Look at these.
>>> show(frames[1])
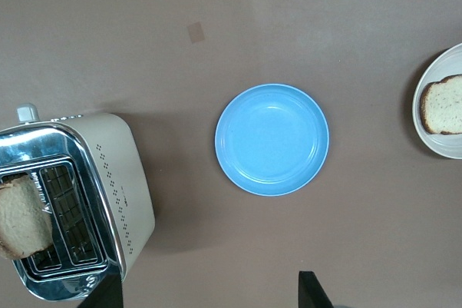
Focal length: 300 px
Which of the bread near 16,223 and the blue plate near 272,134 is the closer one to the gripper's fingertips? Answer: bread
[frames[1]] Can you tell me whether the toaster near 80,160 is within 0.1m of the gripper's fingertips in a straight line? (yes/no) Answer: no
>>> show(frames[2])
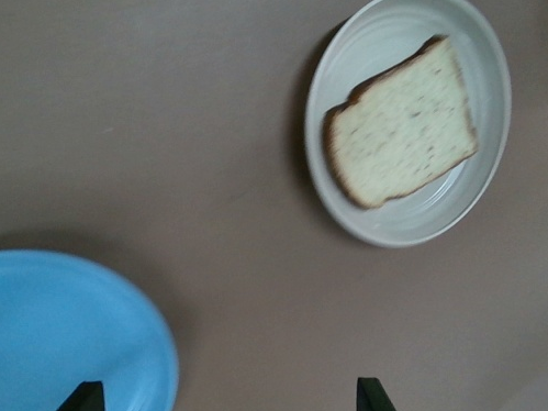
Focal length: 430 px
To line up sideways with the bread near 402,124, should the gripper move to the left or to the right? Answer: right
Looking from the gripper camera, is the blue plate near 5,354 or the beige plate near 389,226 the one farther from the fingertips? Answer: beige plate
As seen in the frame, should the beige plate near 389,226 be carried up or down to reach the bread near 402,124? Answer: up
